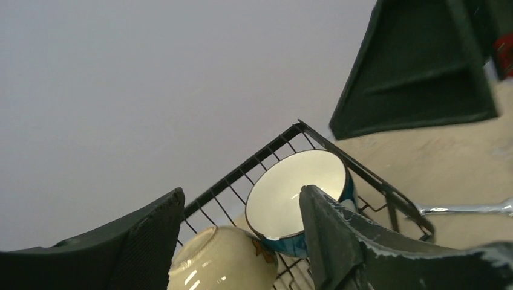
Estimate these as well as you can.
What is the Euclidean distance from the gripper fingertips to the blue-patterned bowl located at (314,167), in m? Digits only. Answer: 0.139
